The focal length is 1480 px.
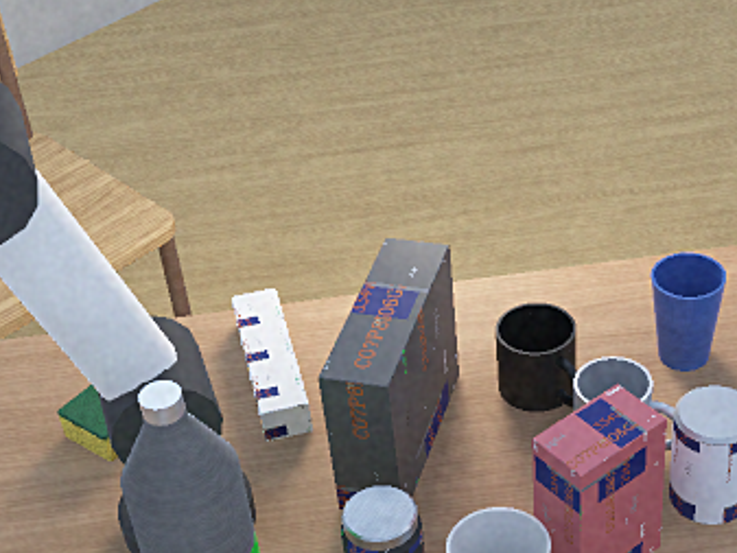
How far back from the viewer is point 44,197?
3.668 ft

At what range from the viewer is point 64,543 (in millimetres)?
1374

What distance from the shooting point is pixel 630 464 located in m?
1.20

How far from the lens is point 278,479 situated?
1.41 m

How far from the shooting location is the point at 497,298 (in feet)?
5.22

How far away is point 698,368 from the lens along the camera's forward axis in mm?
1475

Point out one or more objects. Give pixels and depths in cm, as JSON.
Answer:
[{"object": "box", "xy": [272, 366], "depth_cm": 148.2}, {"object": "bottle", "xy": [200, 551], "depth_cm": 109.5}]

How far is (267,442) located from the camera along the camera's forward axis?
1.45 metres
